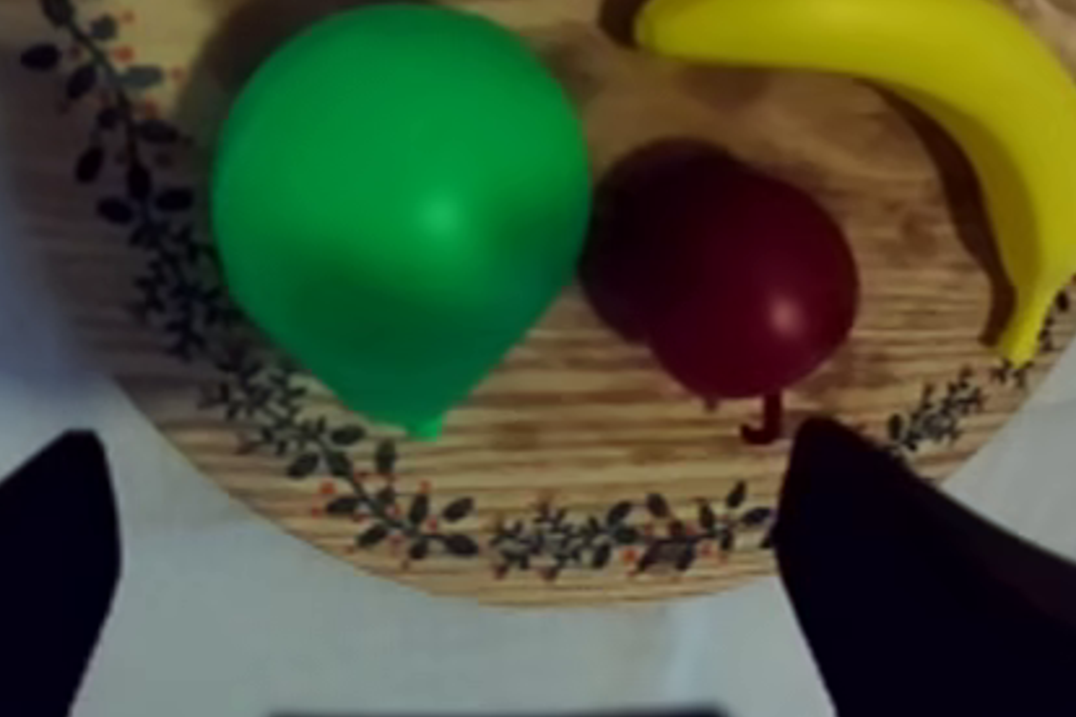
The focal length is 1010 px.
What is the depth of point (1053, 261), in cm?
23.1
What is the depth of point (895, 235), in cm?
25.2
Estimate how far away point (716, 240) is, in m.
0.21
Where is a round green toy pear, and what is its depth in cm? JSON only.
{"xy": [404, 151], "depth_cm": 17.0}
